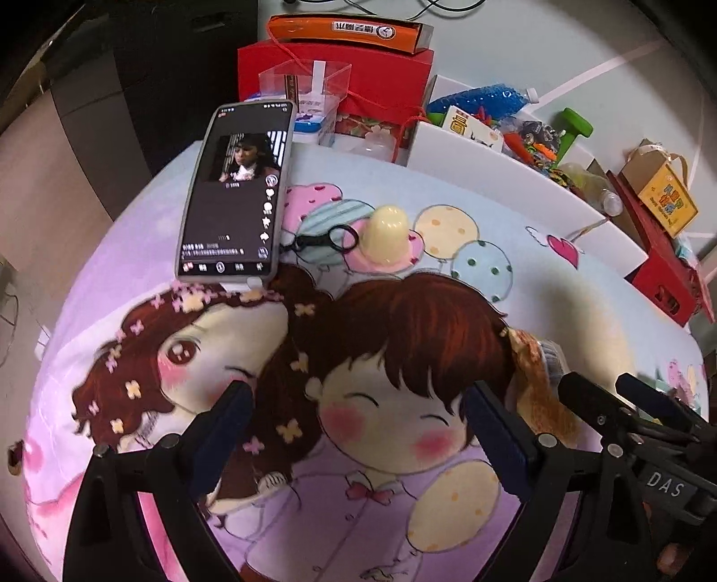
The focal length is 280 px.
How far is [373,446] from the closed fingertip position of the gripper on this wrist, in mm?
45

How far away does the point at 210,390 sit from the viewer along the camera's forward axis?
0.139 metres

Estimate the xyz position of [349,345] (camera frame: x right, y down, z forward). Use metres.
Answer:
(-0.005, 0.022, 0.164)

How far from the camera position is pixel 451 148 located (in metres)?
0.260

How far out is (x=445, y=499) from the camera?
0.425ft

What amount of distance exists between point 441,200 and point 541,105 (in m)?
0.454

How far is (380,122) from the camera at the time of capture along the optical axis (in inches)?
14.36

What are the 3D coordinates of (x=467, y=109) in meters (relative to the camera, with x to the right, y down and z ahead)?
(0.199, -0.358, 0.372)

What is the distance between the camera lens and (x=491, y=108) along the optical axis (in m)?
0.357

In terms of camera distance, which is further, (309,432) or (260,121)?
(260,121)

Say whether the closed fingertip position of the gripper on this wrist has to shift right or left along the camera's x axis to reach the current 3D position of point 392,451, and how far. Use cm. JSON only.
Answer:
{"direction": "right", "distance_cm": 2.0}

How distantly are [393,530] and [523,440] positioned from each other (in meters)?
0.105

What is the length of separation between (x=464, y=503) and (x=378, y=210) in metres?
0.201

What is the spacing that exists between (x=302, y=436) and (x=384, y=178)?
0.231 meters

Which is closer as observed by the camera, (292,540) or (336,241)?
(292,540)

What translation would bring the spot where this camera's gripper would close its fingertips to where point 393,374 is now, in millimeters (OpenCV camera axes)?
(22, 5, 29)

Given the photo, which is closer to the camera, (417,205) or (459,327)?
(459,327)

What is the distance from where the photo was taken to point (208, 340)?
0.498 feet

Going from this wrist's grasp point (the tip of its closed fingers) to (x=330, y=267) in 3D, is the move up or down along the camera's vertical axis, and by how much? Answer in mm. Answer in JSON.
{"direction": "up", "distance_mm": 64}

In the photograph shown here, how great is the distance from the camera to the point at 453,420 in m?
0.152

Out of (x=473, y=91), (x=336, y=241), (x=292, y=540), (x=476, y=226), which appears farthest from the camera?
(x=473, y=91)

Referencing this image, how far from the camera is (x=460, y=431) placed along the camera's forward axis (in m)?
0.149

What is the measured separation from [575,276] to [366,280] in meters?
0.231

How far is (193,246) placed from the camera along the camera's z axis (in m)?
0.166

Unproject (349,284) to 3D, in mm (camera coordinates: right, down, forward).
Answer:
(-5, -16, 189)

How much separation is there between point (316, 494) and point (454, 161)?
13.23 inches

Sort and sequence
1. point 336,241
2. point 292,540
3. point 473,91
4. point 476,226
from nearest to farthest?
1. point 292,540
2. point 336,241
3. point 476,226
4. point 473,91
